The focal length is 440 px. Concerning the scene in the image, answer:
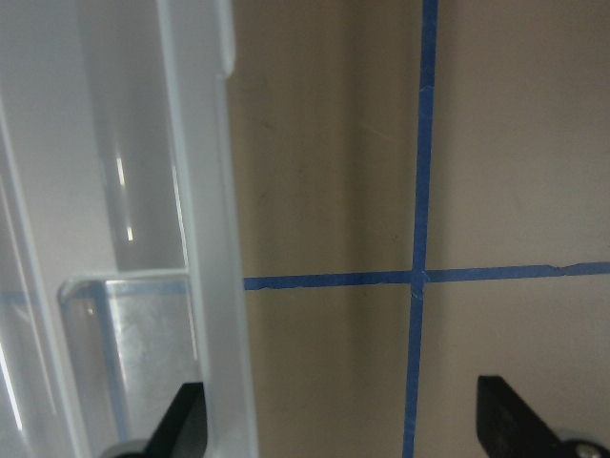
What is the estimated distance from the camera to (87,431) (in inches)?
13.93

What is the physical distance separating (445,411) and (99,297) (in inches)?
11.46

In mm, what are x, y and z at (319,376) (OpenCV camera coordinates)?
(10, 118, 354)

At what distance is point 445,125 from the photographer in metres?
0.306

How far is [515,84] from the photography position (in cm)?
30.2

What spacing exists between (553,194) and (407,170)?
0.112 meters

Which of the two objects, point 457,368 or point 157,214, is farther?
point 457,368

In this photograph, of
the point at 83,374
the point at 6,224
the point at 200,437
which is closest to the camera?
the point at 200,437

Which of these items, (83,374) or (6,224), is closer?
(6,224)

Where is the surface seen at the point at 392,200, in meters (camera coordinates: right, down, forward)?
(0.061, -0.020, 0.319)

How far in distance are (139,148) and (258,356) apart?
0.177 metres

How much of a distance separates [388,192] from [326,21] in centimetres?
12.1

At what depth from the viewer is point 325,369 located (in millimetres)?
353

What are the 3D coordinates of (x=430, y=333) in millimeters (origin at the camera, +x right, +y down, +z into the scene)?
(97, 82, 350)

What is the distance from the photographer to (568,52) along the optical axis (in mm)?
298

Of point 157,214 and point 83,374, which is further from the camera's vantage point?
point 83,374

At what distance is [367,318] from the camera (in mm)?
343

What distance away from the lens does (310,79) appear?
29.3cm

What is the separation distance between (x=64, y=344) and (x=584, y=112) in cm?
41.4

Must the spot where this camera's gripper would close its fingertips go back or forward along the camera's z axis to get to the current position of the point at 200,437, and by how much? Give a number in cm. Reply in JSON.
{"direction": "back", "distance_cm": 2.3}

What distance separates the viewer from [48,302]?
32.2cm

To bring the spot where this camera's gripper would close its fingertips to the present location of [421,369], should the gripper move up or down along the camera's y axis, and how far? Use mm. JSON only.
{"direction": "down", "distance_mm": 56}

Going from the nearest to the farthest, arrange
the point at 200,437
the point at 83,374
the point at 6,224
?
the point at 200,437
the point at 6,224
the point at 83,374

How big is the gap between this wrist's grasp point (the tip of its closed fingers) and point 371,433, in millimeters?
245

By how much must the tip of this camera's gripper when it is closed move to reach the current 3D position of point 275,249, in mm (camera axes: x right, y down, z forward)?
(-34, -43, 163)

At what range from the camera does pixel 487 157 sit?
31.5 centimetres

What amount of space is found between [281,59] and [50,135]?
0.527 ft
